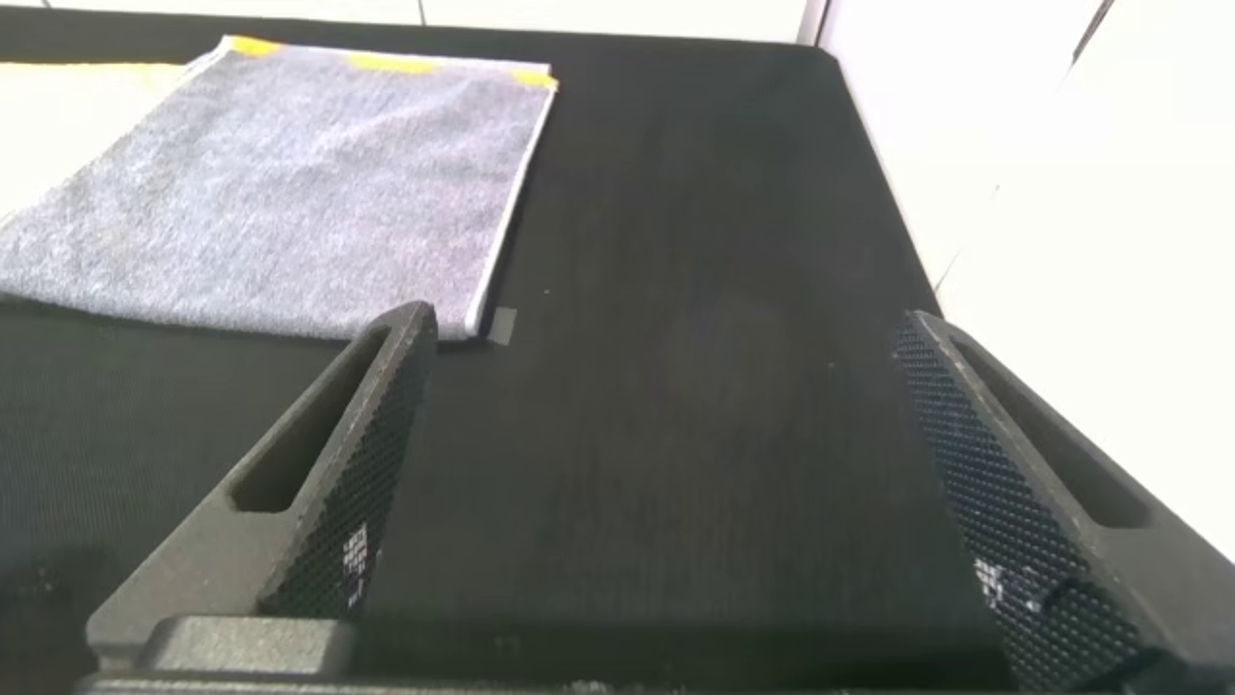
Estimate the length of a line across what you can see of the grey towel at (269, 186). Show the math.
Real span ~ 32.7 cm
Opposite edges: (79, 169), (513, 208)
Span in the image = sqrt((513 - 79)**2 + (208 - 169)**2) = 436 px
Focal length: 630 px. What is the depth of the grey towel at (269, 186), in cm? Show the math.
Depth = focal length * real span / span in the image = 630 * 32.7 / 436 = 47.2 cm
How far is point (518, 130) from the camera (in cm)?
53.3
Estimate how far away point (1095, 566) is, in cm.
7.4
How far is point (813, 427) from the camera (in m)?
0.357
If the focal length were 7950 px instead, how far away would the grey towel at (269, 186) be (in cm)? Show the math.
Depth = focal length * real span / span in the image = 7950 * 32.7 / 436 = 596.3 cm
